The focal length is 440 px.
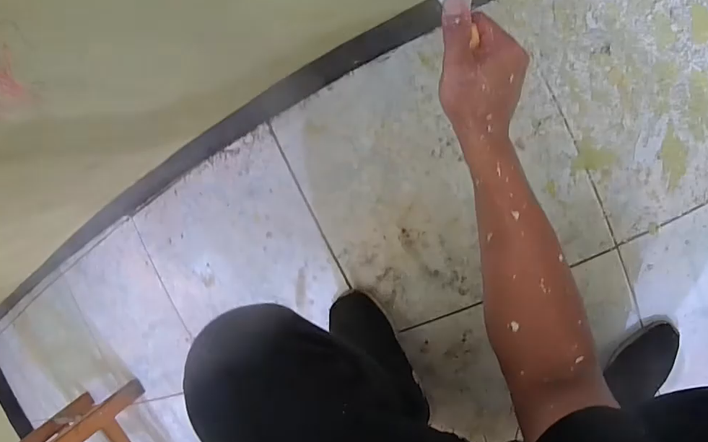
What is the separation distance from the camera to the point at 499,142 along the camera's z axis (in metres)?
0.35

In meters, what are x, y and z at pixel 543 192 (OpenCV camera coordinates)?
(0.258, -0.038, 0.565)

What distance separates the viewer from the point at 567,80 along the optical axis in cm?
51.3

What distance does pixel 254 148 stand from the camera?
0.70 metres

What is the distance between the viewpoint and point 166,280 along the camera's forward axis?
837mm

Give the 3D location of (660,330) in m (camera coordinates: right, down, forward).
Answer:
(0.443, 0.163, 0.518)

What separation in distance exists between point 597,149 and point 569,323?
30.2cm

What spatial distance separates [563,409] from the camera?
11.24 inches

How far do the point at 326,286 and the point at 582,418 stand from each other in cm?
44.6

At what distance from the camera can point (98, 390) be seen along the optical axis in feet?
3.56

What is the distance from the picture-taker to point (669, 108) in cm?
46.7

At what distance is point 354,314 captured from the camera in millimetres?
665

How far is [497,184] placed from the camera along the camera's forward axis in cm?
34.5

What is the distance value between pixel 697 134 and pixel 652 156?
0.08 metres

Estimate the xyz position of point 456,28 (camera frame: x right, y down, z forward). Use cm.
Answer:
(7.9, -15.0, 31.6)
